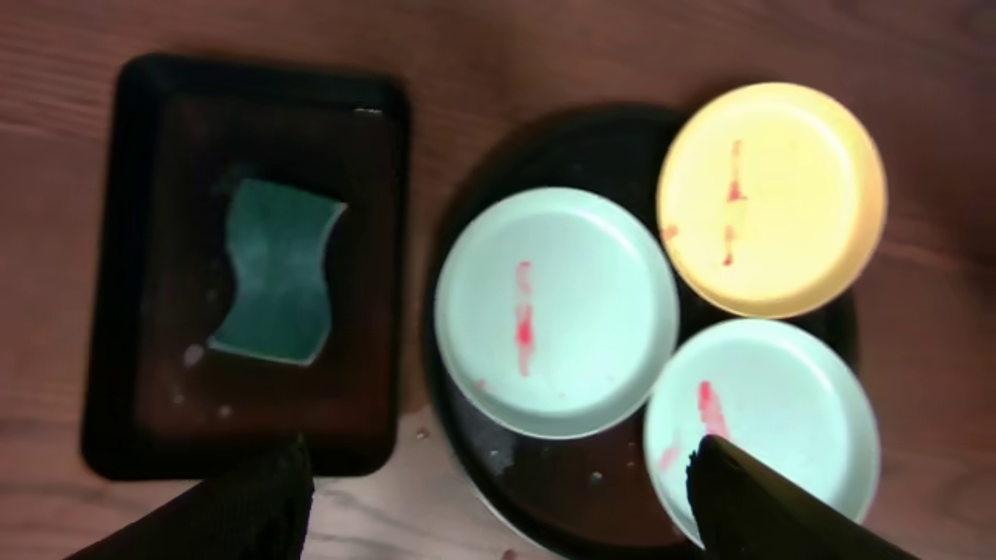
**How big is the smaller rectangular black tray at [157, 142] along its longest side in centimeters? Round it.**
27 centimeters

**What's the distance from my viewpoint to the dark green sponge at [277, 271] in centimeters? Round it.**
34 centimeters

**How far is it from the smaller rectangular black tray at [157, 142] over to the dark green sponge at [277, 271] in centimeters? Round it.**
13 centimeters

